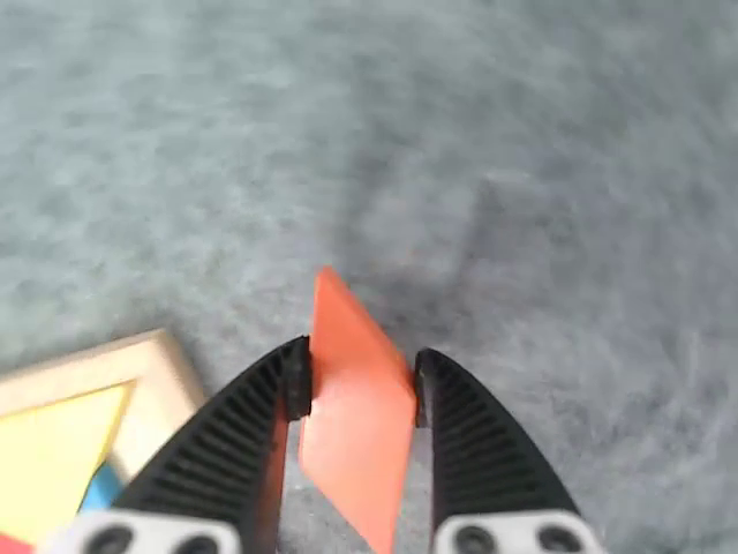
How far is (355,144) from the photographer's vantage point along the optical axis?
0.13 meters

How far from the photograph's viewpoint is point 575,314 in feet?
0.45

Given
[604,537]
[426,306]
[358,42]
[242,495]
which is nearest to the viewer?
[242,495]

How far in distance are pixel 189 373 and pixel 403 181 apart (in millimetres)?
79

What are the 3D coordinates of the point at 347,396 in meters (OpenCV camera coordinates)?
(-0.008, 0.029, 0.127)

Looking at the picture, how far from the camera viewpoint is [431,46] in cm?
11.8

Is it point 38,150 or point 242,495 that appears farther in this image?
point 38,150

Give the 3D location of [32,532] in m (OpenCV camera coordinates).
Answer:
(-0.106, 0.078, 0.157)

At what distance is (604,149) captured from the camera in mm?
124

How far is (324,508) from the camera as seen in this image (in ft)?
0.53

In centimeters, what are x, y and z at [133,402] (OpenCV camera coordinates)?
(-7.1, 3.6, 15.0)

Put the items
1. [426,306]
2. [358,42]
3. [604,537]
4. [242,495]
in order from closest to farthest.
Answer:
[242,495], [358,42], [426,306], [604,537]

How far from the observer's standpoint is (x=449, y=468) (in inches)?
3.52

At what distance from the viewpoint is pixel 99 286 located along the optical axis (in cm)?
14.2

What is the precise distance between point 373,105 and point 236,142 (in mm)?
34

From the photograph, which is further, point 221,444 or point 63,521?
point 63,521

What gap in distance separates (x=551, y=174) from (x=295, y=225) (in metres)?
0.07

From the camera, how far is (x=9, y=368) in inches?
5.95

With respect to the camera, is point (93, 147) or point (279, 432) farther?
point (93, 147)

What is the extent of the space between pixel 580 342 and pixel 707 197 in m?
0.05

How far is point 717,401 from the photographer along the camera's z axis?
0.473 feet

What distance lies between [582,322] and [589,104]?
0.06 meters

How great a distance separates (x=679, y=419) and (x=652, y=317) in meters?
0.03
